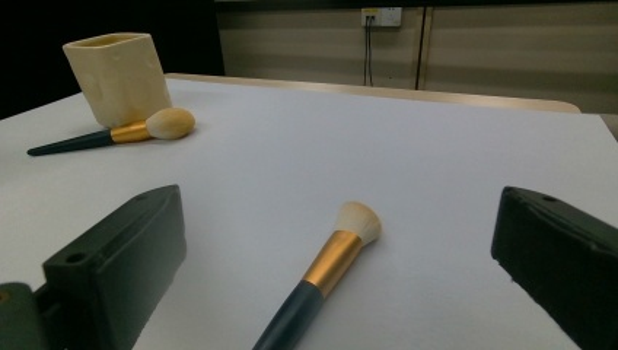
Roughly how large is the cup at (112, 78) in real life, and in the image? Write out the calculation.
True size ≈ 9.6 cm
Edge pixels: (82, 89), (159, 63)
Apparent size = √((159 - 82)² + (89 - 63)²) = 81 px
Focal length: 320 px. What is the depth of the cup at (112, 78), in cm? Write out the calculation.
Depth = focal length · true size / apparent size = 320 · 9.6 / 81 = 37.9 cm
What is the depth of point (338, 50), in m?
1.51
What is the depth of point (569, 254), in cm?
6.6
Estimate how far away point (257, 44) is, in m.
1.65
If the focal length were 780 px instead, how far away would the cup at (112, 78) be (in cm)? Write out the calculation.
Depth = focal length · true size / apparent size = 780 · 9.6 / 81 = 92.4 cm
